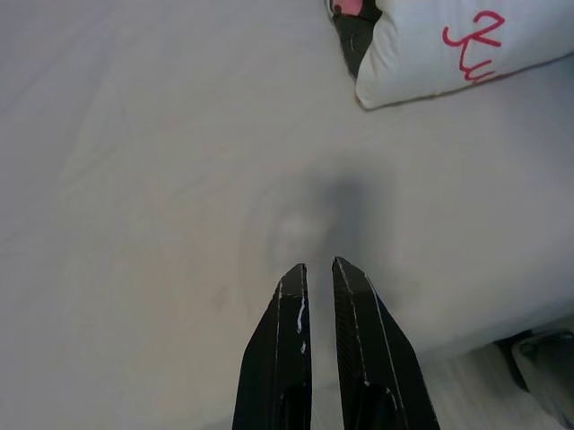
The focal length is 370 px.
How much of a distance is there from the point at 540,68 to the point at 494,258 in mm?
165

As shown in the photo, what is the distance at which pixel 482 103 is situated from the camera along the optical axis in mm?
316

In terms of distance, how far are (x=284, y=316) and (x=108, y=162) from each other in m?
0.44

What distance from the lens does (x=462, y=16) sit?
26.4cm

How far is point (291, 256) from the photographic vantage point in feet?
1.17

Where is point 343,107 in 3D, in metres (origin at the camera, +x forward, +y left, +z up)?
(0.358, -0.053, 0.107)

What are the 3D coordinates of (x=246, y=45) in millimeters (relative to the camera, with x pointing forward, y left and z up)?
(407, 49, 191)

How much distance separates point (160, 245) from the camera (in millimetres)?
410

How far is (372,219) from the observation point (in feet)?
1.10

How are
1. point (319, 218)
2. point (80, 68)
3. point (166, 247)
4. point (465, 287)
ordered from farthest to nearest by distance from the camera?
point (80, 68) > point (166, 247) > point (319, 218) > point (465, 287)

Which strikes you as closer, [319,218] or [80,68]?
[319,218]

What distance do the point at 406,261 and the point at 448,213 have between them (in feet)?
0.18

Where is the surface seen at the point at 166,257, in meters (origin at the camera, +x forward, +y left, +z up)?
(0.405, 0.136, -0.046)

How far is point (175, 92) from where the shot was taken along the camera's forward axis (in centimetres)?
43.1

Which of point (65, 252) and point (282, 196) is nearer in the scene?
point (282, 196)

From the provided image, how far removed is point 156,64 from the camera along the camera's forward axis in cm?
44.5

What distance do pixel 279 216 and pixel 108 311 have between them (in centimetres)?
23.4

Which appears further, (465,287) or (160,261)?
(160,261)

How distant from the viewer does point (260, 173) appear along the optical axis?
38.0 centimetres

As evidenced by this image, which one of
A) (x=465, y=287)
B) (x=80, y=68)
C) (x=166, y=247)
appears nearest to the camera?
(x=465, y=287)

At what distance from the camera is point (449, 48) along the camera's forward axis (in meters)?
0.28

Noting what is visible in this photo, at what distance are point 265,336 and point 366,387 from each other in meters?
0.02

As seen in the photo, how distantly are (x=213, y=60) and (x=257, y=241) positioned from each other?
0.22 metres
